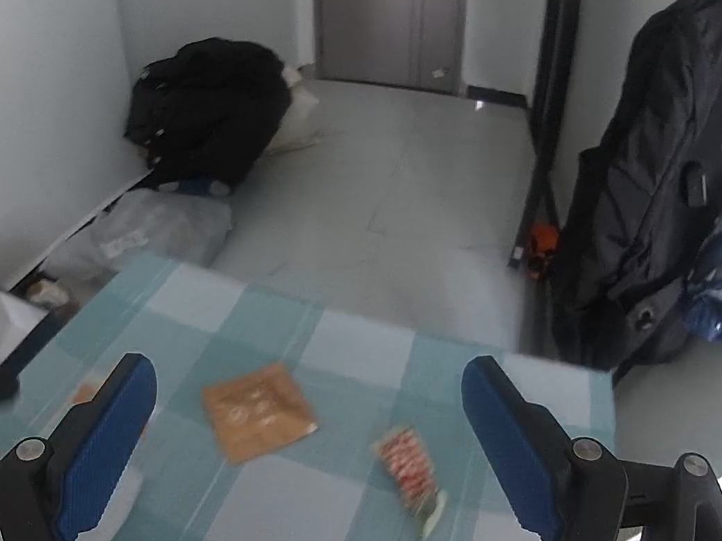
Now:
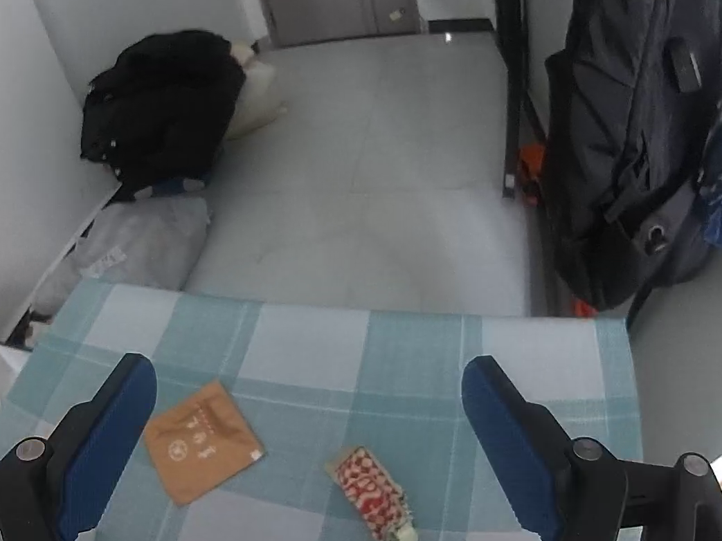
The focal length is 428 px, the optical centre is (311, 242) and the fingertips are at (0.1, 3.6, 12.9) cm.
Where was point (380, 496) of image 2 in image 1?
[416, 472]
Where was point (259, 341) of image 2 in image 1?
[319, 337]
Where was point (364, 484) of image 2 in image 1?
[405, 461]
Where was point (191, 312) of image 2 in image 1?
[256, 302]
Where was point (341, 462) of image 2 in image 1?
[388, 441]
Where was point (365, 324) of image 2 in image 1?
[411, 339]
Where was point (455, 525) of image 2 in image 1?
[470, 504]
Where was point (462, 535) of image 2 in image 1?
[475, 512]
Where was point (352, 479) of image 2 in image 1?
[395, 455]
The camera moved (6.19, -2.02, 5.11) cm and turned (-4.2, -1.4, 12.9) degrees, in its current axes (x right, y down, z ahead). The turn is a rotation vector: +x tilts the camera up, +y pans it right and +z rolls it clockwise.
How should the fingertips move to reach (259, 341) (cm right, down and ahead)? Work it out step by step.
In image 1: (319, 337)
Lens distortion: small
With the camera's turn undone = (319, 337) rotated by (4.2, 1.4, -12.9) degrees = (346, 300)
Disparity in x = 346 − 259 = 87 px
Pixels from centre = 346 − 311 = 35 px
Depth = (focal length × move right − pixels from centre × move ahead) / disparity = (428 × 6.19 − 35 × 5.11) / 87 = (2649.32 − 178.85) / 87 = 2470.47 / 87 = 28.4 cm
Right of the camera ≈ -3.5 cm
Down from the camera ≈ 6.8 cm
Offset = (right, down, depth) − fingertips = (-3.5, 6.8, 28.4) − (0.1, 3.6, 12.9) = (-3.6, 3.2, 15.5) cm
Between the fingers? no
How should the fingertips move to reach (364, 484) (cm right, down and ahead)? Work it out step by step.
In image 1: (405, 461)
Lens distortion: too large to triangulate
Depth by eye ≈ 18.2 cm
Right of the camera ≈ 2.6 cm
Down from the camera ≈ 11.7 cm
Offset = (right, down, depth) − fingertips = (2.6, 11.7, 18.2) − (0.1, 3.6, 12.9) = (2.5, 8.1, 5.3) cm
Between the fingers? no
